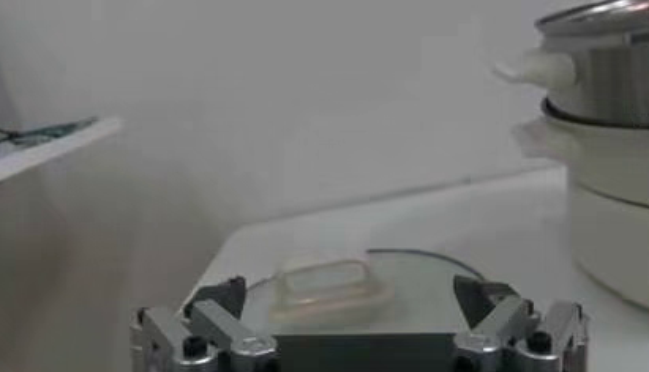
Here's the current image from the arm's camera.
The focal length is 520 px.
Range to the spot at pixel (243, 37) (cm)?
72.4 centimeters
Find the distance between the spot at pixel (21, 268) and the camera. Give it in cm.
89.4 centimeters
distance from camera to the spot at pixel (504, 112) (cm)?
71.2 centimeters
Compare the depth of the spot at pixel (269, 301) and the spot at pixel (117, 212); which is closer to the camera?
the spot at pixel (269, 301)
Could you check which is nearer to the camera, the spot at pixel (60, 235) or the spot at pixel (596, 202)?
the spot at pixel (596, 202)
